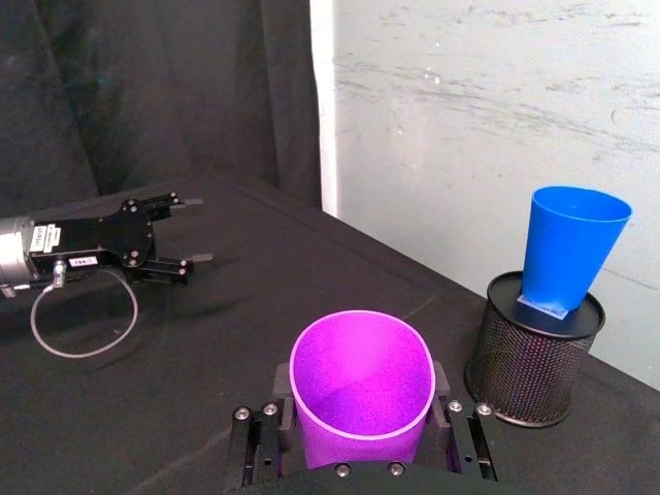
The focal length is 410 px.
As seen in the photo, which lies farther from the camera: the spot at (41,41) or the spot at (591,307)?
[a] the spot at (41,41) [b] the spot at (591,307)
[a] the spot at (41,41)
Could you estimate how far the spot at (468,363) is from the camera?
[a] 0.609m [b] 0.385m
[b] 0.385m
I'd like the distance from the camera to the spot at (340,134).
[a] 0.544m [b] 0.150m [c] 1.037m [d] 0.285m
[c] 1.037m
